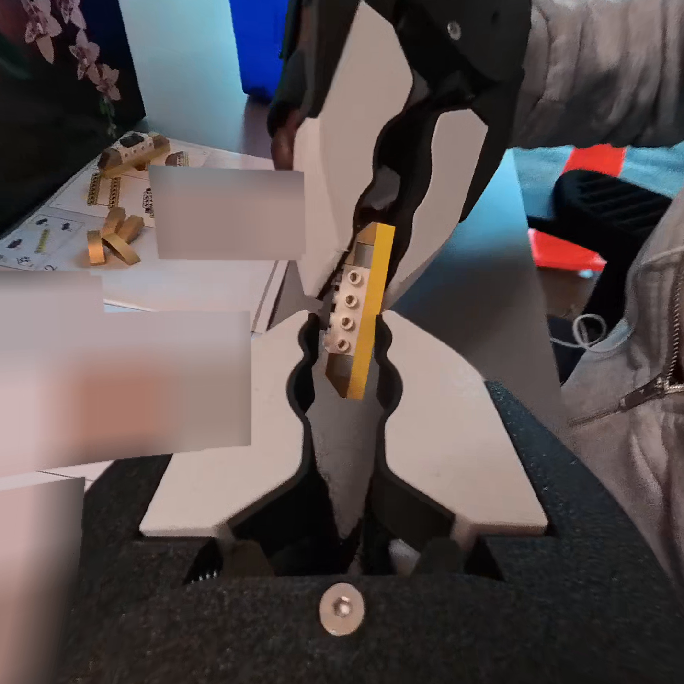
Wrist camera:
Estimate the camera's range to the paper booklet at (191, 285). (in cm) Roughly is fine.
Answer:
25 centimetres
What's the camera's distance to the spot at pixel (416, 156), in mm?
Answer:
147 millimetres
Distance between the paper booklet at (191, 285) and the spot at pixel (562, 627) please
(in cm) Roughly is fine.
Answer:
25 centimetres
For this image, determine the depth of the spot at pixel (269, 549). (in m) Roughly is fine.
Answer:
0.07 metres
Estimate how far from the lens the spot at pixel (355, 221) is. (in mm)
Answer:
131 millimetres
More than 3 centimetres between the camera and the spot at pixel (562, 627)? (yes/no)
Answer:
yes
